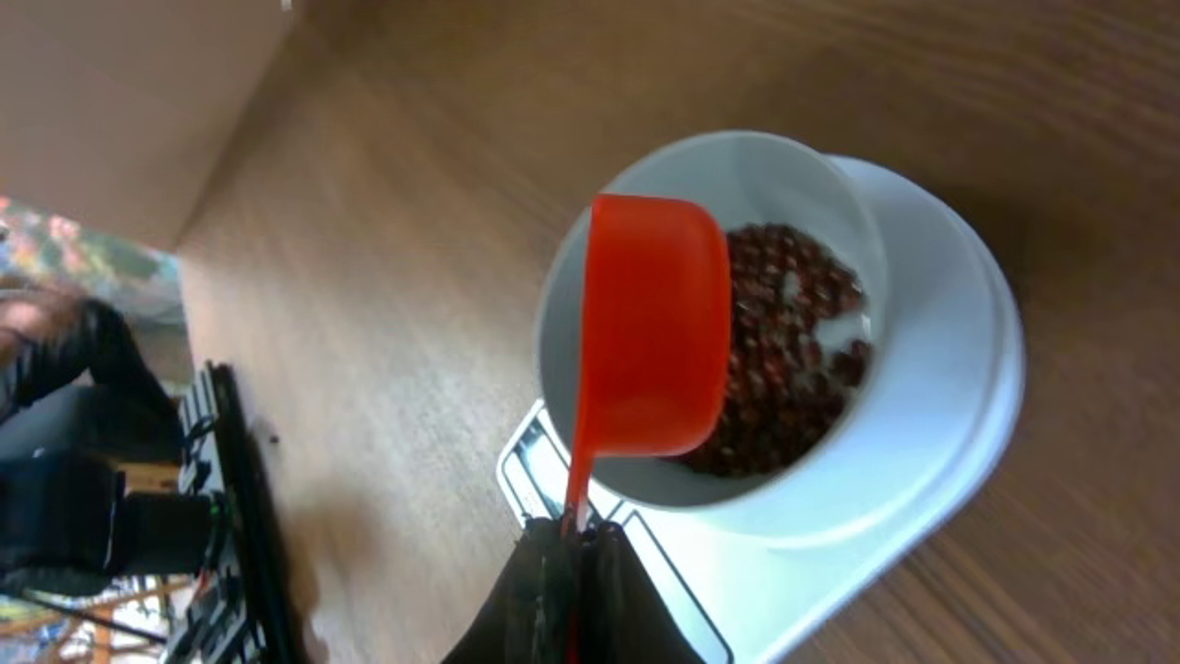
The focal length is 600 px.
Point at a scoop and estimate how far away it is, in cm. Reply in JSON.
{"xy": [657, 257], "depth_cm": 10.7}
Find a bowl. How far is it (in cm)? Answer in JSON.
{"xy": [747, 174], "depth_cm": 20.1}
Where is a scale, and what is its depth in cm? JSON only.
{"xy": [751, 589], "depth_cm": 21.2}
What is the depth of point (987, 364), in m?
0.174
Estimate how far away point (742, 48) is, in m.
0.310
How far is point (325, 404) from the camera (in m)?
0.477
